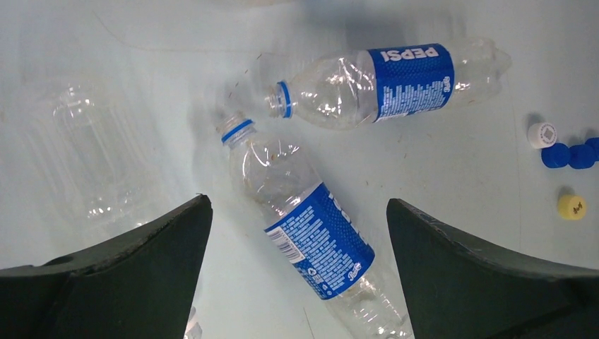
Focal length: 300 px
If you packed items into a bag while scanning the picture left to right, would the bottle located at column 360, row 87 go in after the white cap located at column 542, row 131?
no
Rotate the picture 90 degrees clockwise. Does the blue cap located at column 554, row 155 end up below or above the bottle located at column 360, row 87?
below
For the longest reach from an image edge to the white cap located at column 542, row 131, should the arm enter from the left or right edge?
left
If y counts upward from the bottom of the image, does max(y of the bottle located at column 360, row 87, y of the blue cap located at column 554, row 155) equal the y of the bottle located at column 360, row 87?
yes
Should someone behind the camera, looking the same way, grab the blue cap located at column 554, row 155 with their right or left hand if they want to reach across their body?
left
